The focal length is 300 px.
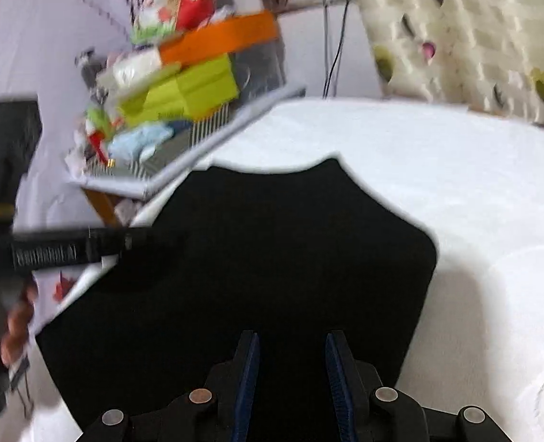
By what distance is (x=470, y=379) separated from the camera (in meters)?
0.110

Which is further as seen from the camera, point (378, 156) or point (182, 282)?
point (378, 156)

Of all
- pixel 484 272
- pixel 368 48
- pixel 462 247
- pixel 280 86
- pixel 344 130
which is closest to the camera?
pixel 484 272

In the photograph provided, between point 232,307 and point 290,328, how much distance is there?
40mm

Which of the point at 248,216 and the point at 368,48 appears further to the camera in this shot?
the point at 368,48

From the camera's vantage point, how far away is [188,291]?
18.8 cm

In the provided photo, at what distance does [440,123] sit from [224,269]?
0.326 m

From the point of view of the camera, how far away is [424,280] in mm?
155

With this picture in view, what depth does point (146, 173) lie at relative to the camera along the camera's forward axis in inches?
17.74

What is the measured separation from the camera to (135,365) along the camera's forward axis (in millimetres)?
154

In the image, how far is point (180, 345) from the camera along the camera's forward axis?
159 mm

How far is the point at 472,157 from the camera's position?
0.254m

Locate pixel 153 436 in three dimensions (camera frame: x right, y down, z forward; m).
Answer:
(-0.033, 0.056, 0.058)

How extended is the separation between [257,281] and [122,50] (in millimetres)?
1144

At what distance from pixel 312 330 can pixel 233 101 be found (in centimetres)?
57.1

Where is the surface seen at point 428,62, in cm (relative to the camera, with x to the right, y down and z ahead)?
(29.5, -32.6, 46.1)

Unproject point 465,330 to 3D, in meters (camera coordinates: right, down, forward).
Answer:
(0.110, 0.059, 0.132)

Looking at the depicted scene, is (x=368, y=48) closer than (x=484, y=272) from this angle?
No

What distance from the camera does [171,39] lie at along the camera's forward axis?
1.855 ft

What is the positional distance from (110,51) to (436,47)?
1.036 meters

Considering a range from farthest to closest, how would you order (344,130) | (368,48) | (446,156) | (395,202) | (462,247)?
(368,48), (344,130), (446,156), (395,202), (462,247)

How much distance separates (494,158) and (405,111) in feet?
0.547

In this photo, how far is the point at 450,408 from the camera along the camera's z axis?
0.103 metres
